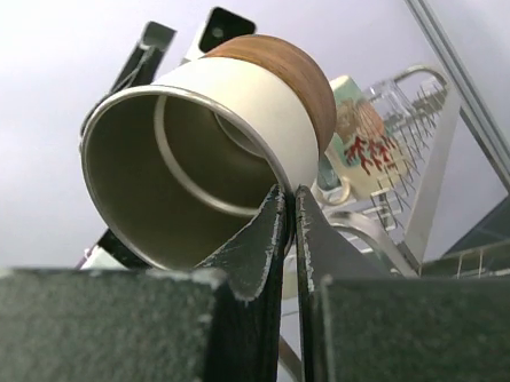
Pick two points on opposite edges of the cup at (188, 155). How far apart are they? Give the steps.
Real span ~ 10.1 cm
Edge pixels: (102, 216), (316, 65)
Apparent span = sqrt((316 - 102)**2 + (216 - 65)**2) = 262 px
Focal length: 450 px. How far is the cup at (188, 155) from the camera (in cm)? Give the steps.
Distance = focal length * real span / apparent span = 450 * 10.1 / 262 = 17.3 cm
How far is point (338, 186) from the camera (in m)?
0.63
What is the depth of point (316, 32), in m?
0.90
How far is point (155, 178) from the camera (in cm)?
18.2
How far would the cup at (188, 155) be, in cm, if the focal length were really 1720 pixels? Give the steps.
Distance = focal length * real span / apparent span = 1720 * 10.1 / 262 = 66.3 cm
